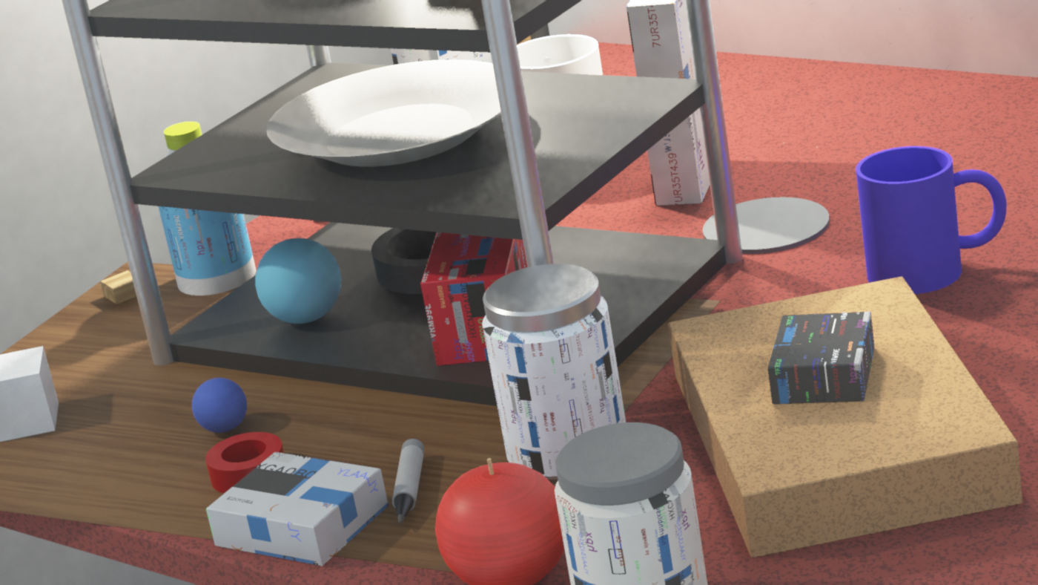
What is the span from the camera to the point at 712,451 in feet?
4.803

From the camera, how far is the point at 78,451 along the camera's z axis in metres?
1.650

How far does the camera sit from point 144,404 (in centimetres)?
170.5

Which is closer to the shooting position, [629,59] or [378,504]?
[378,504]

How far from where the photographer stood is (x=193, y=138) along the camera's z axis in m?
1.844

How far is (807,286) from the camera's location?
1.707 metres

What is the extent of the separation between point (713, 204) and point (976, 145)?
11.33 inches

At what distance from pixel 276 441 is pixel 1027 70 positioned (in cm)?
83.5

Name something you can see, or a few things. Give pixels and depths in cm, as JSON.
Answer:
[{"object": "ball", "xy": [219, 404], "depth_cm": 161.7}]

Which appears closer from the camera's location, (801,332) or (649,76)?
(801,332)

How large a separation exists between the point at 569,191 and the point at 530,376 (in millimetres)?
157

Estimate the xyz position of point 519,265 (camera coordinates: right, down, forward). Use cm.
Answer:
(0.0, -2.0, 167.7)

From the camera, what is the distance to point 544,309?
1.446m

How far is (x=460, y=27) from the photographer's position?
1482 millimetres

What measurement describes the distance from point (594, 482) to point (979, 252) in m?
0.568

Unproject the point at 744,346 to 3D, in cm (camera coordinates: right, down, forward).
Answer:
(15.3, 3.7, 153.3)

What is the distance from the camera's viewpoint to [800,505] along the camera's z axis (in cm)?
136.0

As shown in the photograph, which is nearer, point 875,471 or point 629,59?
point 875,471
